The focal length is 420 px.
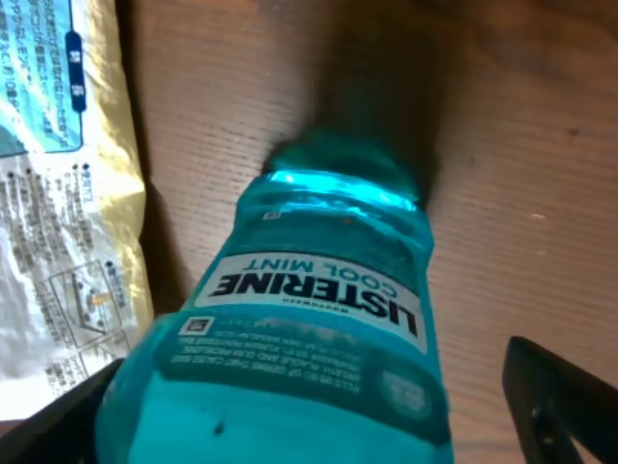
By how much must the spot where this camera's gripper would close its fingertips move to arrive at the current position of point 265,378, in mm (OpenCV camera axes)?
(-7, -9, -24)

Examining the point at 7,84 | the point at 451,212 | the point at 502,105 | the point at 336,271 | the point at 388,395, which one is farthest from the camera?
the point at 451,212

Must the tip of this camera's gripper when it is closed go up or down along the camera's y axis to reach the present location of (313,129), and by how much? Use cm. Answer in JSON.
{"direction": "up", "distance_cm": 7.6}

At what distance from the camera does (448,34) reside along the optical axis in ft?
0.49

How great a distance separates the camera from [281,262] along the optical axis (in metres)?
0.10

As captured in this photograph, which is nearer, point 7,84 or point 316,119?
point 7,84

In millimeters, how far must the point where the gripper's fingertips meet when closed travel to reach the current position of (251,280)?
27

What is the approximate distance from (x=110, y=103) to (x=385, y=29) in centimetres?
10.6

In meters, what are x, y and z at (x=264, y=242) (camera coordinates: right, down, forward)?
(-0.012, 0.003, 0.110)

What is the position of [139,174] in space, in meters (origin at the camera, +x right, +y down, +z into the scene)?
(-0.074, -0.025, 0.181)

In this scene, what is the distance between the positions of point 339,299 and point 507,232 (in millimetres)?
118

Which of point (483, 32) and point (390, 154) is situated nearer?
point (483, 32)

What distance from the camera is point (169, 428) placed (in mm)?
66

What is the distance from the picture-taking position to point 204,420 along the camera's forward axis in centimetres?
6.6

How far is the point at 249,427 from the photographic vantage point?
6.6 centimetres

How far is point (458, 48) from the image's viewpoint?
15.0 centimetres

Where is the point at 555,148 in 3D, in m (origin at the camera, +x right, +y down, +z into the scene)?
(0.095, -0.032, 0.160)

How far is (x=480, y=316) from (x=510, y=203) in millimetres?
58

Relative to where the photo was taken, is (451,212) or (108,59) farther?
(451,212)

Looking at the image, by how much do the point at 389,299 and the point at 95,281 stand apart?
0.425ft

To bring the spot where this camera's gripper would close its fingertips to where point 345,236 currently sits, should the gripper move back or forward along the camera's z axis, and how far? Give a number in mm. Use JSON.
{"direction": "forward", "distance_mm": 20}

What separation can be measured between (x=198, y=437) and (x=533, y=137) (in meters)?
0.16

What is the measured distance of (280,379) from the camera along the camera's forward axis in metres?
0.07

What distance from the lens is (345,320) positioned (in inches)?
3.37

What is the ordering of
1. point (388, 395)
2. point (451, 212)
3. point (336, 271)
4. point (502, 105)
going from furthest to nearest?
point (451, 212), point (502, 105), point (336, 271), point (388, 395)

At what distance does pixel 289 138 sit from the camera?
173 millimetres
